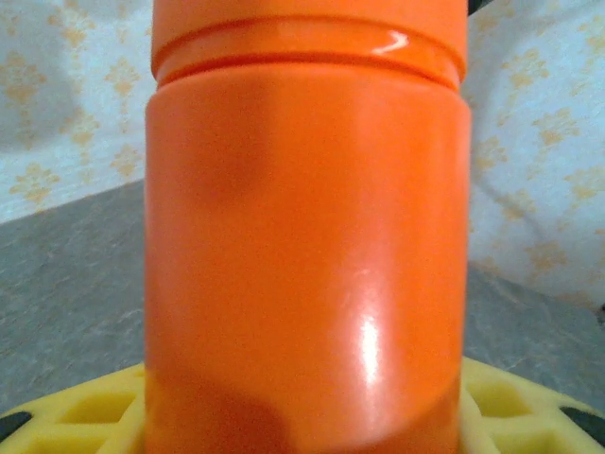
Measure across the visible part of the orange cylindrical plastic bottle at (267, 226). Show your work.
True size: about 5.2 cm
Edges: (146, 226), (467, 226)
Apparent size = 467 - 146 = 321 px
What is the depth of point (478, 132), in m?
0.56
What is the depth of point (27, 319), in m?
0.32
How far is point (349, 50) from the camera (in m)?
0.05
